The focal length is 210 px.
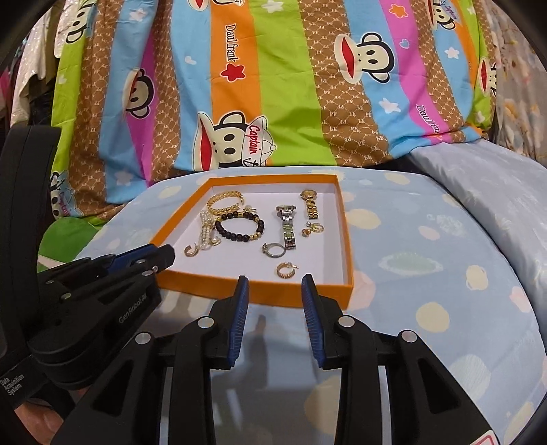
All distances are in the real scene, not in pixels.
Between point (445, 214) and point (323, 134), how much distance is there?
348mm

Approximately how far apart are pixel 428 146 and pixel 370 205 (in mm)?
324

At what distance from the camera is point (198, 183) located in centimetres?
40.6

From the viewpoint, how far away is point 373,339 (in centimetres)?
6.4

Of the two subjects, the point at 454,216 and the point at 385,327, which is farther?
the point at 454,216

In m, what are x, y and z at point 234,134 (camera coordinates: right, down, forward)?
(-0.100, -0.240, 0.486)

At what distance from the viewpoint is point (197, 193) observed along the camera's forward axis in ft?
1.042

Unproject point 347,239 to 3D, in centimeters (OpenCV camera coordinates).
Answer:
(7.0, 0.9, 19.7)

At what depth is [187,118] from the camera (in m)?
0.496

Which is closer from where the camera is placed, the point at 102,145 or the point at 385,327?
the point at 385,327

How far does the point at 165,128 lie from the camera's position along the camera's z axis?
0.539 m

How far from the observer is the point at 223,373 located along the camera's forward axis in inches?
4.94

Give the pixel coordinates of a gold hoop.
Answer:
(285, 270)

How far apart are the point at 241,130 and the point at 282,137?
107 mm

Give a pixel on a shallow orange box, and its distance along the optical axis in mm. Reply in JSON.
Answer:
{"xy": [205, 288], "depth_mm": 175}

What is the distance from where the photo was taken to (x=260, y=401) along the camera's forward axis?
0.107 meters

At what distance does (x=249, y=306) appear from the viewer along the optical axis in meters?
0.173

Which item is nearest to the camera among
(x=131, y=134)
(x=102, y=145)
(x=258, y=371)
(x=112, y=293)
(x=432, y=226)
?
(x=112, y=293)

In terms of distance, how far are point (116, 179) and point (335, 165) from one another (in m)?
0.637
